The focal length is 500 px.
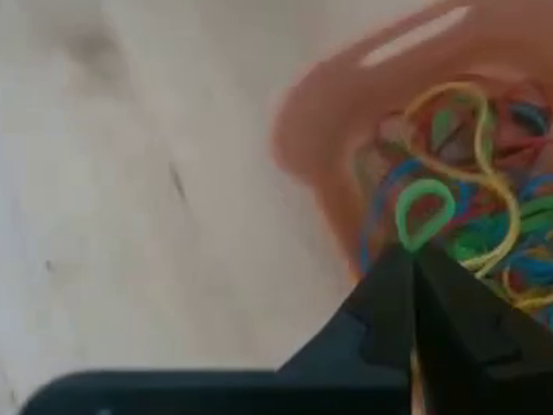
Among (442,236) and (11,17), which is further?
(11,17)

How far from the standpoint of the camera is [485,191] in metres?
0.226

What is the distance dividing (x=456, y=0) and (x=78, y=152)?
0.216 meters

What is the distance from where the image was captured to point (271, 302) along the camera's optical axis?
0.272 meters

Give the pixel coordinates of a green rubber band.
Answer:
(425,212)

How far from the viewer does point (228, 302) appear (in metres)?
0.277

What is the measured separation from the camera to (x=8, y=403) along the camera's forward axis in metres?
0.305

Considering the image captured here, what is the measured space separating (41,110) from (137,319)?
0.422 feet

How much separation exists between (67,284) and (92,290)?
0.015m

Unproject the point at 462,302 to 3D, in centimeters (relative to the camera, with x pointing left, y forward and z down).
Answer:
(-2.8, 7.5, 1.5)

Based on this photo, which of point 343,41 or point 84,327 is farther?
point 84,327

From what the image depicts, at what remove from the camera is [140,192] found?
28.8 cm

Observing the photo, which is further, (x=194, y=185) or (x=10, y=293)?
(x=10, y=293)

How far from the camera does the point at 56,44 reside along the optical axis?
29.8 cm

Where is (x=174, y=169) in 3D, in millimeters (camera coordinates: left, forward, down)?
(54, 284, -21)

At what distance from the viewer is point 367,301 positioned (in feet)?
0.252

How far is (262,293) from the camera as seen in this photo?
273mm

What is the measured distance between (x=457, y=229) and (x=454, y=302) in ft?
0.537
